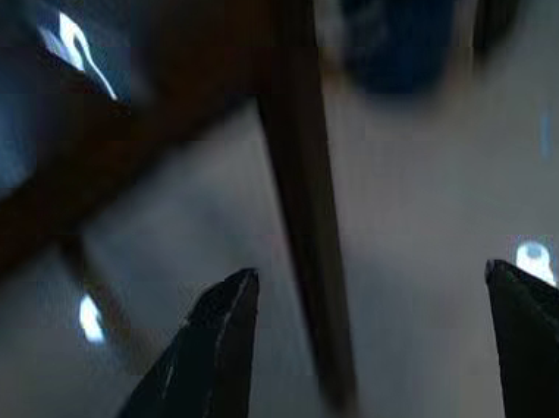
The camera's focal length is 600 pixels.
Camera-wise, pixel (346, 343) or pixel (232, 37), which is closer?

pixel (232, 37)

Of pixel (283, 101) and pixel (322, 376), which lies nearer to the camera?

pixel (283, 101)

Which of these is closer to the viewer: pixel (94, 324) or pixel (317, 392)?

pixel (317, 392)

